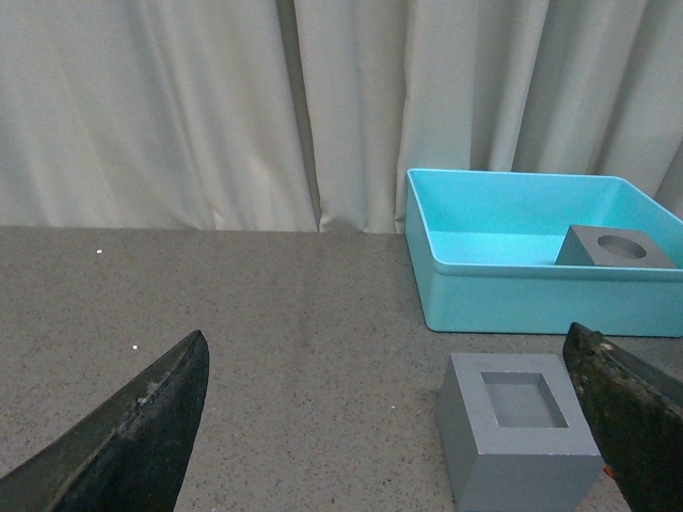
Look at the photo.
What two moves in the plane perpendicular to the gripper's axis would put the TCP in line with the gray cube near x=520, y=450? Right: 0.107 m and down: 0.178 m.
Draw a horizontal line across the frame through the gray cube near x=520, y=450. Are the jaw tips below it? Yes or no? No.
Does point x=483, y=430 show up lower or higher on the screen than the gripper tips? Lower.
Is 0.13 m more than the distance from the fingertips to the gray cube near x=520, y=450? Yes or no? No.
